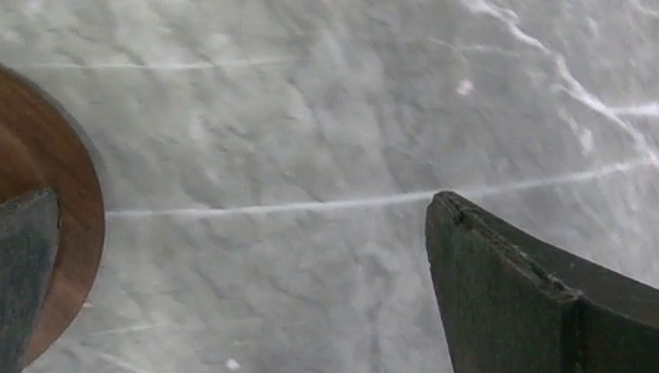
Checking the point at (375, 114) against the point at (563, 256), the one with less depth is the point at (563, 256).
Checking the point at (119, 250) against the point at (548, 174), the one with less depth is the point at (119, 250).
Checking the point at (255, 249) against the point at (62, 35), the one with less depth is the point at (62, 35).
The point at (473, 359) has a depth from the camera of 12.1 cm.
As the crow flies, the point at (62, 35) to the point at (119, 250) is 5.8 cm.
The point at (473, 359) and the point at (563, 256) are 2.8 cm apart.
